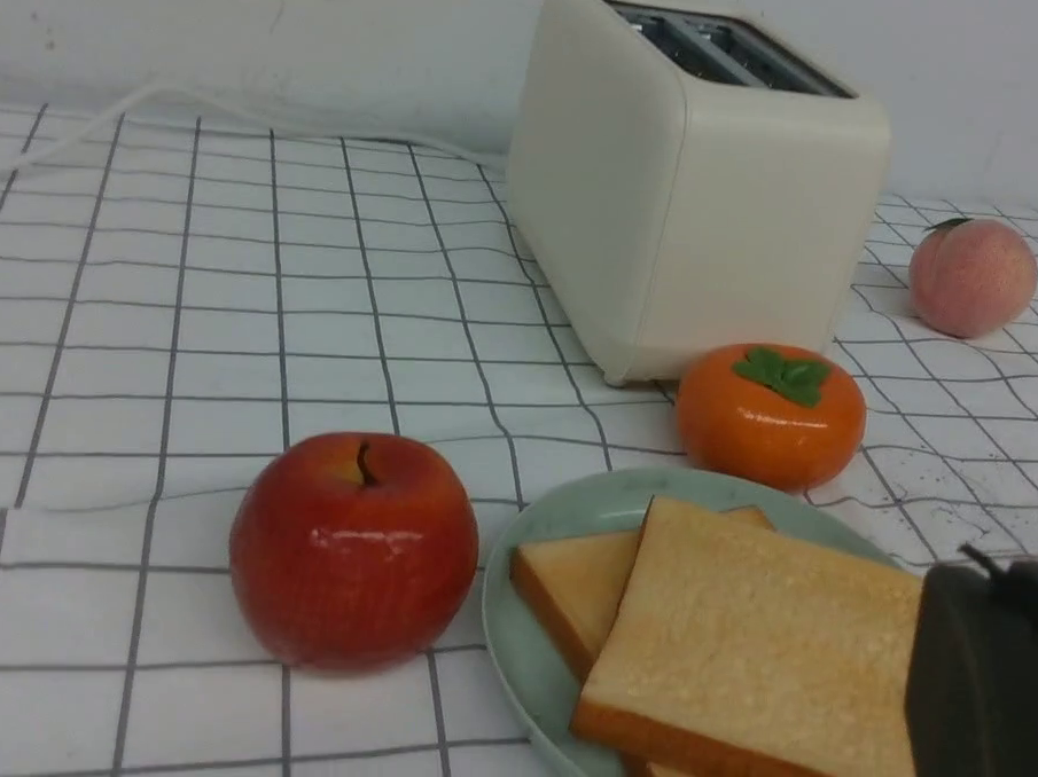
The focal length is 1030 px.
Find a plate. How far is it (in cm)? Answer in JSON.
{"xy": [598, 503], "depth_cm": 43.8}
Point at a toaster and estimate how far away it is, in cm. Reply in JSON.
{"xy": [700, 148], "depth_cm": 44.5}
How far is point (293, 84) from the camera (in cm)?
74.2
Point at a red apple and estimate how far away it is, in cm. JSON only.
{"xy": [353, 538], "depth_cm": 31.1}
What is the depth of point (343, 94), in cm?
75.5
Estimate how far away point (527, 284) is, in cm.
62.7
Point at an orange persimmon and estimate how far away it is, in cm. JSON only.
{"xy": [771, 402], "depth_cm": 46.0}
